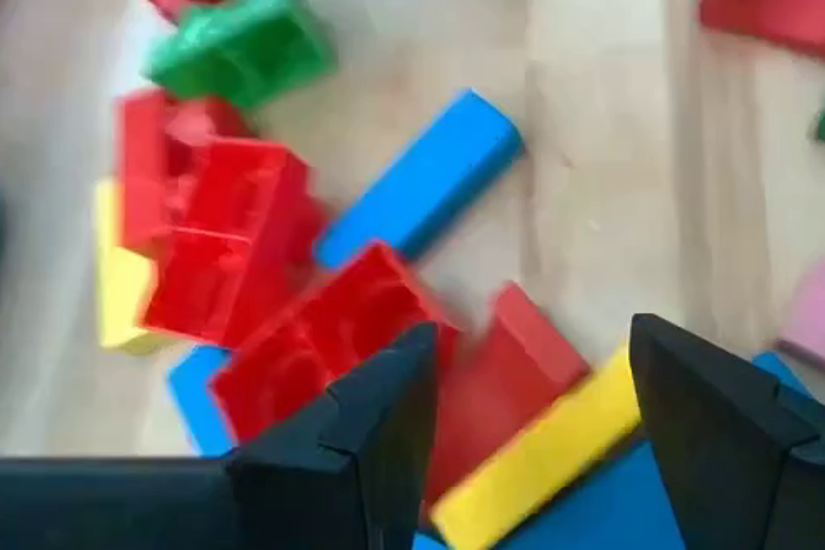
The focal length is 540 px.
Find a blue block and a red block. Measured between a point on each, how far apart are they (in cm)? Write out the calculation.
Blue block: at (462, 152), depth ≈ 17.1 cm
Red block: at (817, 2), depth ≈ 15.7 cm
Difference across the image ≈ 11.3 cm
Depth difference = 17.1 − 15.7 = 1.4 cm
Total distance = √(difference across the image² + depth difference²) = √(11.3² + 1.4²) = 11.4 cm
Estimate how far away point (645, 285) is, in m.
0.156
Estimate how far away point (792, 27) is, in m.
0.158
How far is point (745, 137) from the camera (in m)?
0.160
